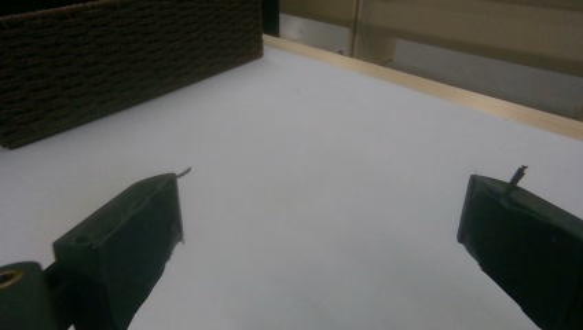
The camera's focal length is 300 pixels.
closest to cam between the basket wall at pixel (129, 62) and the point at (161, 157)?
the point at (161, 157)

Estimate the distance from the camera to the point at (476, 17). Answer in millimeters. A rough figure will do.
about 1407 millimeters

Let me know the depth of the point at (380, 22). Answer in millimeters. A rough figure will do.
about 1718 millimeters

